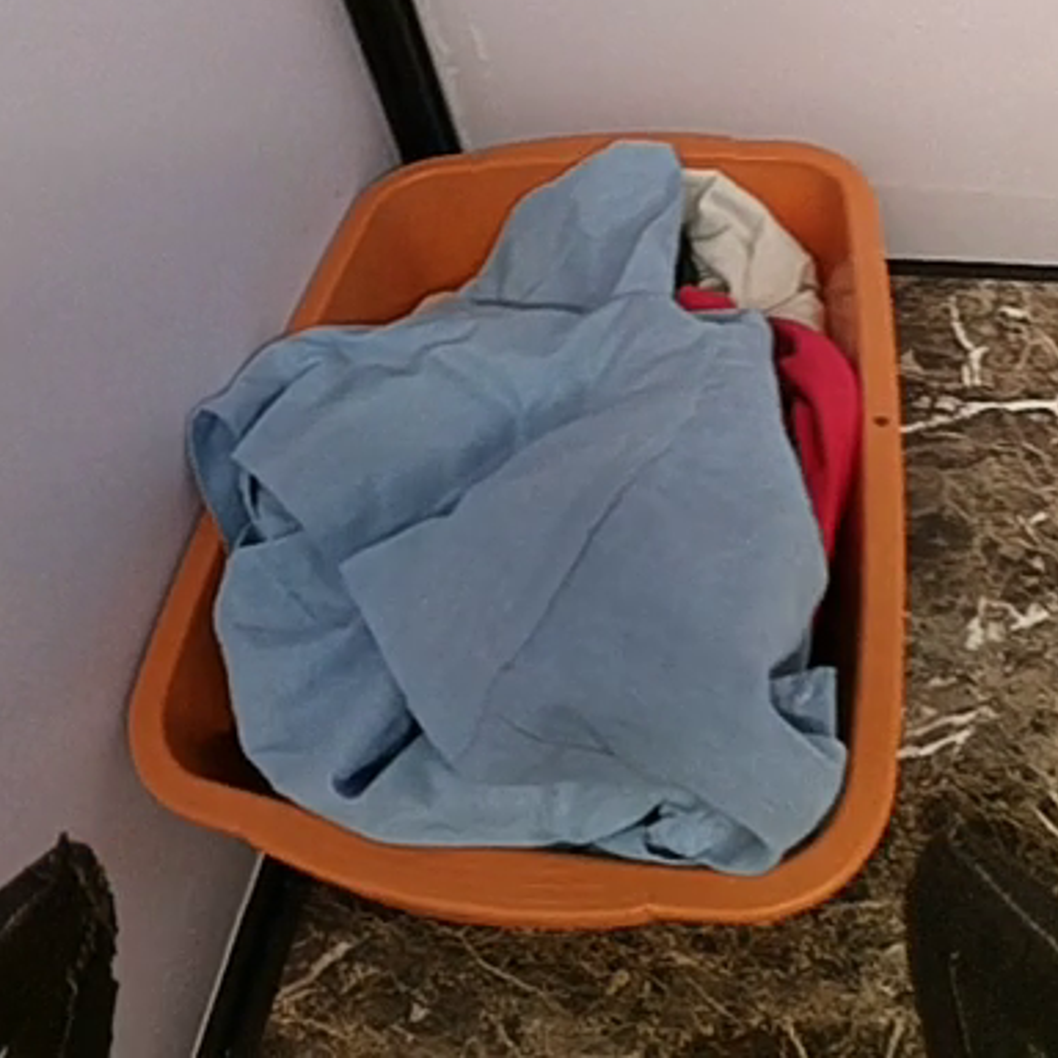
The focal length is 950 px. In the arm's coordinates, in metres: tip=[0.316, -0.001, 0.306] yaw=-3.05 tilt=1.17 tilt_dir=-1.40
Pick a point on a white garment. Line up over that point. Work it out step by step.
White garment: pixel (750, 249)
Spot straight below the gripper: (658, 1043)
Error right in the picture ≈ 0.090 m
Error up in the picture ≈ 0.350 m
Picture right, in the arm's axes = (cos(yaw), sin(yaw)) = (cos(-3.05), sin(-3.05)) = (-0.996, -0.091)
Picture up, in the arm's axes = (-sin(yaw), cos(yaw)) = (0.091, -0.996)
Move = error right × picture right + error up × picture up = 0.090 × (-0.996, -0.091) + 0.350 × (0.091, -0.996) = (-0.058, -0.357) m
Goal = tip + move = (0.316, -0.001) + (-0.058, -0.357) = (0.258, -0.358) m
Distance to move = √((-0.058)² + (-0.357)²) = 0.362 m
Lined up already (within 0.02 m)? 0.362 ≥ 0.02, so no
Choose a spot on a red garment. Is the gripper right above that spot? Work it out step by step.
Red garment: pixel (819, 411)
Spot straight below the gripper: (658, 1043)
Error right in the picture ≈ 0.088 m
Error up in the picture ≈ 0.207 m
Picture right, in the arm's axes = (cos(yaw), sin(yaw)) = (cos(-3.05), sin(-3.05)) = (-0.996, -0.091)
Picture up, in the arm's axes = (-sin(yaw), cos(yaw)) = (0.091, -0.996)
Move = error right × picture right + error up × picture up = 0.088 × (-0.996, -0.091) + 0.207 × (0.091, -0.996) = (-0.069, -0.214) m
Goal = tip + move = (0.316, -0.001) + (-0.069, -0.214) = (0.247, -0.215) m
Distance to move = √((-0.069)² + (-0.214)²) = 0.225 m
Lined up (within 0.02 m)? 0.225 ≥ 0.02, so no
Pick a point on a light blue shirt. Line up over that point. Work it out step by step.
Light blue shirt: pixel (516, 560)
Spot straight below the gripper: (658, 1043)
Error right in the picture ≈ -0.024 m
Error up in the picture ≈ 0.136 m
Picture right, in the arm's axes = (cos(yaw), sin(yaw)) = (cos(-3.05), sin(-3.05)) = (-0.996, -0.091)
Picture up, in the arm's axes = (-sin(yaw), cos(yaw)) = (0.091, -0.996)
Move = error right × picture right + error up × picture up = -0.024 × (-0.996, -0.091) + 0.136 × (0.091, -0.996) = (0.036, -0.133) m
Goal = tip + move = (0.316, -0.001) + (0.036, -0.133) = (0.352, -0.134) m
Distance to move = √(0.036² + (-0.133)²) = 0.138 m
Lined up already (within 0.02 m)? 0.138 ≥ 0.02, so no
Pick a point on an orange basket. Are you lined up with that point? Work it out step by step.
Orange basket: pixel (880, 560)
Spot straight below the gripper: (658, 1043)
Error right in the picture ≈ 0.098 m
Error up in the picture ≈ 0.145 m
Picture right, in the arm's axes = (cos(yaw), sin(yaw)) = (cos(-3.05), sin(-3.05)) = (-0.996, -0.091)
Picture up, in the arm's axes = (-sin(yaw), cos(yaw)) = (0.091, -0.996)
Move = error right × picture right + error up × picture up = 0.098 × (-0.996, -0.091) + 0.145 × (0.091, -0.996) = (-0.084, -0.153) m
Goal = tip + move = (0.316, -0.001) + (-0.084, -0.153) = (0.232, -0.154) m
Distance to move = √((-0.084)² + (-0.153)²) = 0.175 m
Lined up (within 0.02 m)? 0.175 ≥ 0.02, so no
